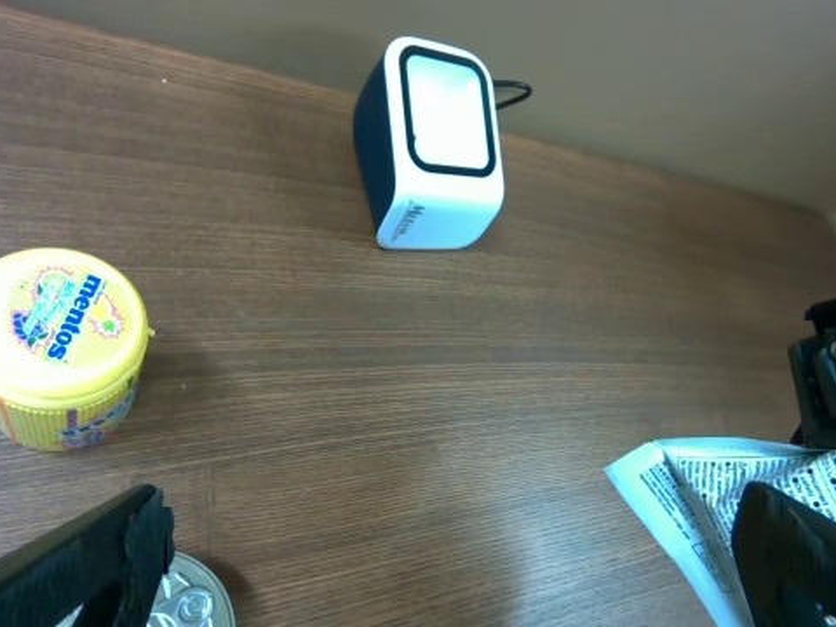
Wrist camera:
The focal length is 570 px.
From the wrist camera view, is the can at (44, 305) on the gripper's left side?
yes
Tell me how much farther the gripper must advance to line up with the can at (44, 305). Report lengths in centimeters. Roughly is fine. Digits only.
10
